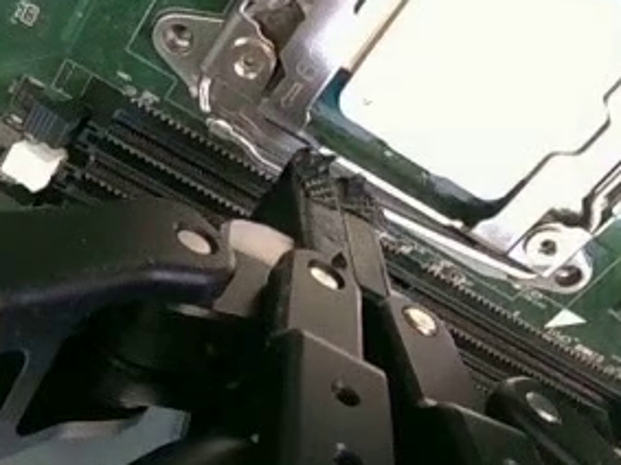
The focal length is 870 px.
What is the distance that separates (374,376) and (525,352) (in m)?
0.104

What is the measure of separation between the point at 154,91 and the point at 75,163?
2.0 centimetres

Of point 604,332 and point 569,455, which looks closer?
point 569,455

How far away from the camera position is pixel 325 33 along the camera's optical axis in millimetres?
150

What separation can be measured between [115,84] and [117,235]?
0.224 ft

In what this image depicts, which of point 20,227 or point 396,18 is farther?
point 396,18

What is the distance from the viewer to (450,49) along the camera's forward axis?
0.493 feet

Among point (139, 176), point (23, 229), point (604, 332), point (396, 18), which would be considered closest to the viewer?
point (23, 229)

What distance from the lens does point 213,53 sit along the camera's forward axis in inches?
6.11

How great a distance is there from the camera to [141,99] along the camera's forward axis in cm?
16.5

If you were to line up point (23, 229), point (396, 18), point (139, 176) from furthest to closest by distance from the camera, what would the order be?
point (139, 176), point (396, 18), point (23, 229)

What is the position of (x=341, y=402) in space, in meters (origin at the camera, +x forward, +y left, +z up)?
(0.091, -0.003, -0.018)

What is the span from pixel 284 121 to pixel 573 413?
72mm

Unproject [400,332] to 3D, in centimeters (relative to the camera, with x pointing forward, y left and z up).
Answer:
(12.0, -1.2, -1.4)

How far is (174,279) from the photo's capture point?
10.3 cm

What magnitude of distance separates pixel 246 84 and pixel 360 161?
2.6 cm

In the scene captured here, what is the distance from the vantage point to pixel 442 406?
4.01 inches

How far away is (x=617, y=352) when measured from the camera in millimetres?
198

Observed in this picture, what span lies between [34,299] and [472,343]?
128 mm

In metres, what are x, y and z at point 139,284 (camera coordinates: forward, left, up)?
(0.099, 0.020, -0.006)

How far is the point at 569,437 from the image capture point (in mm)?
113

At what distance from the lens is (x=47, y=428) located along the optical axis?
0.322 feet

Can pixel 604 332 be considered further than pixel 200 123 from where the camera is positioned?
Yes
